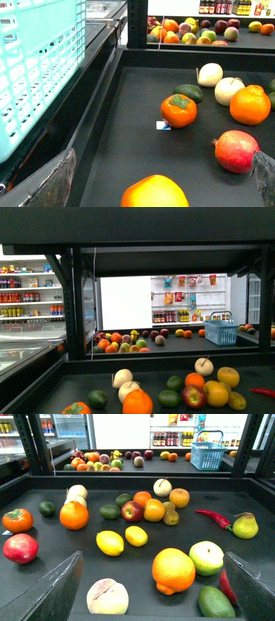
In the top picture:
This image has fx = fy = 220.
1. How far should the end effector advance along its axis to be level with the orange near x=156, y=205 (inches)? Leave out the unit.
4.4
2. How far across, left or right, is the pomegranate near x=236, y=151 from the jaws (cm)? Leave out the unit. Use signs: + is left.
-16.3
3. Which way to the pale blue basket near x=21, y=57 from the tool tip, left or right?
left
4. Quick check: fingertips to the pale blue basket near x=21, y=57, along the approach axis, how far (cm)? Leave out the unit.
15.1
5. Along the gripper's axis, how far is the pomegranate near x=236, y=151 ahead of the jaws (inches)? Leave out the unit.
9.4
